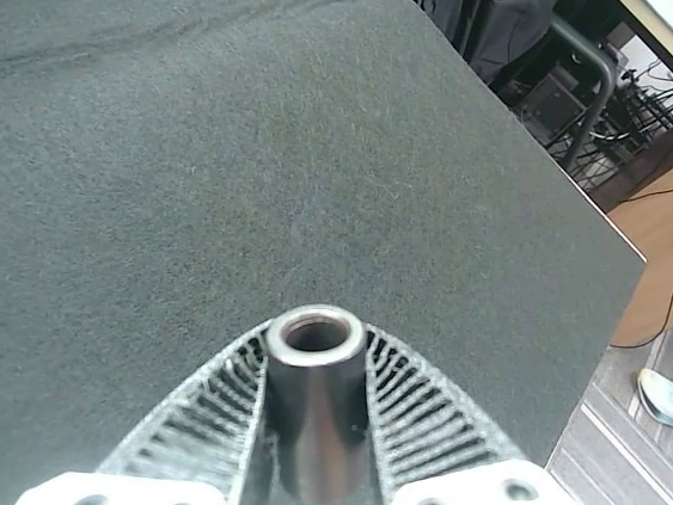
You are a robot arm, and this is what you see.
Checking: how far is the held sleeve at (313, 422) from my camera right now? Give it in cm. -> Maybe 10.8 centimeters.
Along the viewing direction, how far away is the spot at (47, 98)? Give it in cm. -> Approximately 24.1 centimeters.
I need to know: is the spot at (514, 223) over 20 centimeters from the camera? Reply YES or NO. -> YES
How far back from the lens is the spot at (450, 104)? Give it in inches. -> 14.7 inches.
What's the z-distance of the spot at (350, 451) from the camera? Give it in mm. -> It's about 114 millimeters away.
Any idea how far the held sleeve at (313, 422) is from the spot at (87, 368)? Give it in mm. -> roughly 125 millimeters
